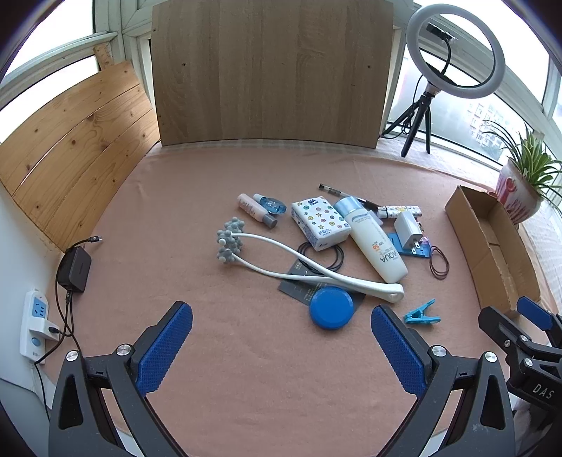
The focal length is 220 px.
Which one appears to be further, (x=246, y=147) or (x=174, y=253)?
(x=246, y=147)

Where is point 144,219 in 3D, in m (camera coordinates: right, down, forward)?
(-0.234, -0.035, 0.311)

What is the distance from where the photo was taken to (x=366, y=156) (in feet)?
1.386

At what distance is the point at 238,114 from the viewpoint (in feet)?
1.390

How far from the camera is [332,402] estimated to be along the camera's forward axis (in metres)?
0.172

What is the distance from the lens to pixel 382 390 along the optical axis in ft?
0.577

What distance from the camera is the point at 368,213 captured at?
29.7 centimetres

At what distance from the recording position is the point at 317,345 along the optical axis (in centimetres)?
21.1

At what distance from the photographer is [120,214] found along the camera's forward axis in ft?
1.036

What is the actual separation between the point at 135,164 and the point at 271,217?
1.267 ft

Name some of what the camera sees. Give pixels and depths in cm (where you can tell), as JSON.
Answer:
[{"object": "power strip", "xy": [35, 323]}, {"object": "worktop", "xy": [245, 351], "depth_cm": 20.6}, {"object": "white bottle", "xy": [374, 242], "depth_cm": 26.5}, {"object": "bench", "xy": [245, 369], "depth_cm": 19.3}]

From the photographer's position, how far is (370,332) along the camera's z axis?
218 millimetres

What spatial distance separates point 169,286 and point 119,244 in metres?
0.134

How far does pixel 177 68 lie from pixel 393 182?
1.776 ft

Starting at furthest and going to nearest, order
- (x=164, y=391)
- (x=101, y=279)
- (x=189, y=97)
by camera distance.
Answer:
(x=189, y=97) > (x=101, y=279) > (x=164, y=391)

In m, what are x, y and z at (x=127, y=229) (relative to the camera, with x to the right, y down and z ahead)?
(-0.261, -0.017, 0.296)

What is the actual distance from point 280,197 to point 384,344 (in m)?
0.287

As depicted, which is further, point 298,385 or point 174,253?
point 174,253
